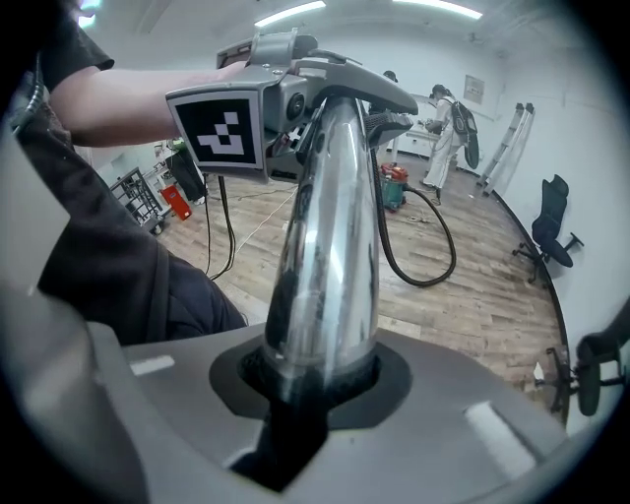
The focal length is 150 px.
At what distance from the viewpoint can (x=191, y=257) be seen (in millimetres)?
1268

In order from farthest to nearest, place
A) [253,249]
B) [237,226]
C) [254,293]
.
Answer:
[237,226]
[253,249]
[254,293]

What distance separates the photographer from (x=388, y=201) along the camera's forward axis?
1.461m

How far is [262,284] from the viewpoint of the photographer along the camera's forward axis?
103.4cm

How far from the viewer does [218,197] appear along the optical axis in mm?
2106

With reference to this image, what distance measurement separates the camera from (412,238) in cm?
122.9

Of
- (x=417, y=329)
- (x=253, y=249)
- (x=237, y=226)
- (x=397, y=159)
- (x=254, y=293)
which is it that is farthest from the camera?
(x=397, y=159)

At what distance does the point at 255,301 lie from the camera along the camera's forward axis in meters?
0.949

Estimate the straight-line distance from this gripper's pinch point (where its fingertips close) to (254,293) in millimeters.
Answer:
1018

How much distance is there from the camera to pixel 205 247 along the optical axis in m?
1.347

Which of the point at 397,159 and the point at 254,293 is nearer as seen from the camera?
the point at 254,293

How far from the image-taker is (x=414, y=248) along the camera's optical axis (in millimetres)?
1155

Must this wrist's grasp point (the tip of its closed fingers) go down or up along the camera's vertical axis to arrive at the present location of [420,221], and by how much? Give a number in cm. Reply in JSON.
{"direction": "up", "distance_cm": 31.7}

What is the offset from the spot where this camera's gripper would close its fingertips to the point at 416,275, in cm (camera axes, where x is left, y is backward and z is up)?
(-77.9, -88.5, -16.1)

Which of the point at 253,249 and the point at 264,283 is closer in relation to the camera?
the point at 264,283

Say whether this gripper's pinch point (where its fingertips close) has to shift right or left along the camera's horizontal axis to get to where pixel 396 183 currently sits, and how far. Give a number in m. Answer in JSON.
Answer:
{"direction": "right", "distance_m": 0.807}

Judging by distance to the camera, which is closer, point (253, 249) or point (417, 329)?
point (417, 329)

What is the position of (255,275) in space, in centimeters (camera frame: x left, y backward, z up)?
(46.1, -109.7, -21.9)

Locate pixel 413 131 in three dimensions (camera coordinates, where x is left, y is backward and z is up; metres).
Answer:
(-1.490, -1.660, 1.743)

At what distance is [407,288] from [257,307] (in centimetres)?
103.6

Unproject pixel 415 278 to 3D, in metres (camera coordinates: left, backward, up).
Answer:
(-0.752, -0.976, -0.233)

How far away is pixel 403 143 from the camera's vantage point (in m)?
2.919

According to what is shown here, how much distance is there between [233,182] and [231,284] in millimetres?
2226

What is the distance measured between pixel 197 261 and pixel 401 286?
177.7cm

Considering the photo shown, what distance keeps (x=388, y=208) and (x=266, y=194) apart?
1.590m

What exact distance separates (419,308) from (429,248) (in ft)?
1.972

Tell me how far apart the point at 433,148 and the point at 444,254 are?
234.0 centimetres
